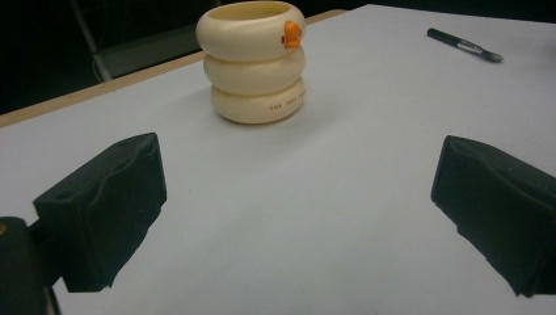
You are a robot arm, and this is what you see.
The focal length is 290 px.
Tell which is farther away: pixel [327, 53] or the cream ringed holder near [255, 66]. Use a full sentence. As for pixel [327, 53] and the cream ringed holder near [255, 66], the farther away is pixel [327, 53].
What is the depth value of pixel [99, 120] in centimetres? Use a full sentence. The distance between the lens and pixel [99, 120] is 32.1 cm.
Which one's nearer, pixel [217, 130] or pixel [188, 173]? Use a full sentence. Depth-wise, of pixel [217, 130] and pixel [188, 173], the nearer is pixel [188, 173].
